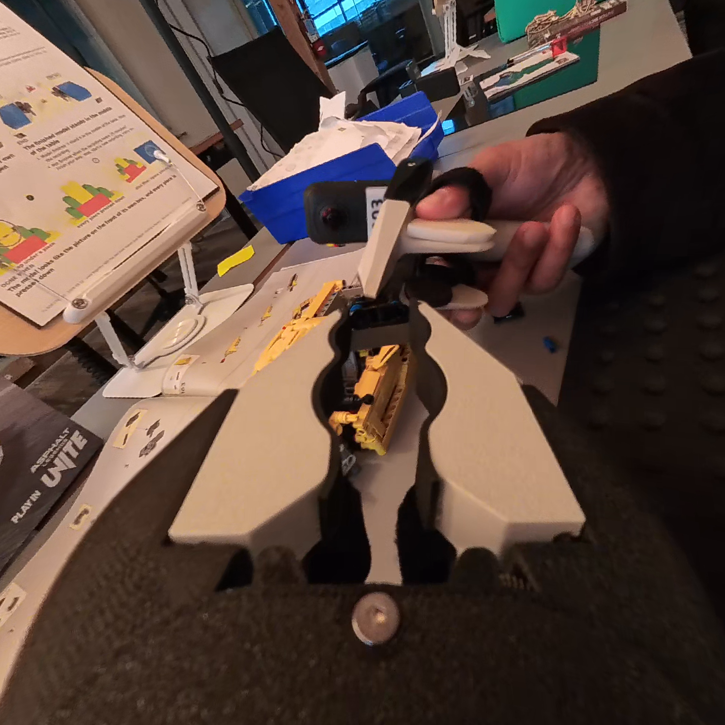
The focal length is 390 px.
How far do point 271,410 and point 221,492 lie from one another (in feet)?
0.071

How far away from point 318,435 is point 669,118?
27.9cm

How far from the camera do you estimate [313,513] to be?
70mm

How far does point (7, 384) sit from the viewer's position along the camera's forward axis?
16.08 inches

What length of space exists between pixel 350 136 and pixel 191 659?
66.6 cm

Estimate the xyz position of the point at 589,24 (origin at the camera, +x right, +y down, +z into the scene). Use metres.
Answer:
(0.516, -0.765, 0.819)

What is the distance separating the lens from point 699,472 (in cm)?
15.4

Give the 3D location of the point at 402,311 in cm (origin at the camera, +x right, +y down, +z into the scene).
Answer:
(1.6, -2.0, 15.1)

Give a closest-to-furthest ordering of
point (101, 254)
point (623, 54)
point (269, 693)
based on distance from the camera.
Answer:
point (269, 693) < point (101, 254) < point (623, 54)

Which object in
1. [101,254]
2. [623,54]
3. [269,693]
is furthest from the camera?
[623,54]

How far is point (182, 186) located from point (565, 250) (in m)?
0.496

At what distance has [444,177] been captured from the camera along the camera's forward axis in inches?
7.80

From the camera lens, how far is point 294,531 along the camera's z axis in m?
0.069

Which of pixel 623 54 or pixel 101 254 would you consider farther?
pixel 623 54

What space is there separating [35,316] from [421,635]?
18.97 inches

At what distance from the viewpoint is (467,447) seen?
0.256 ft

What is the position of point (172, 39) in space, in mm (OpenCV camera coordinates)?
(-330, -571, 686)

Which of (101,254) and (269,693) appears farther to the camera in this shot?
(101,254)

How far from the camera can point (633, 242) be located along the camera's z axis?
0.230 metres

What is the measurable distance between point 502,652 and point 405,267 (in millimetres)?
190

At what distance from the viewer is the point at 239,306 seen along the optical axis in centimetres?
58.4

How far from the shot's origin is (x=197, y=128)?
432.2 cm
